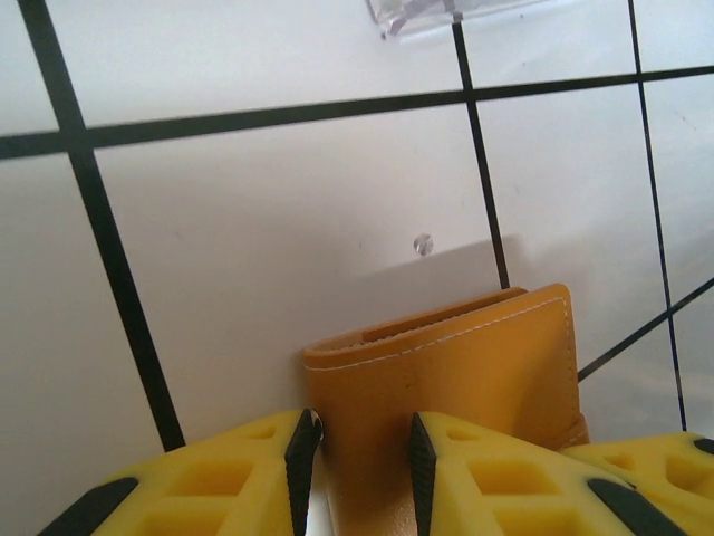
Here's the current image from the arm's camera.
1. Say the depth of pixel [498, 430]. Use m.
0.109
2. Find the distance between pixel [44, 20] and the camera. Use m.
0.074
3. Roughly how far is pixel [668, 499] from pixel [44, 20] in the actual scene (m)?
0.149
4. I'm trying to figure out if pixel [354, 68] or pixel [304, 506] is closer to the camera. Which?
pixel [304, 506]
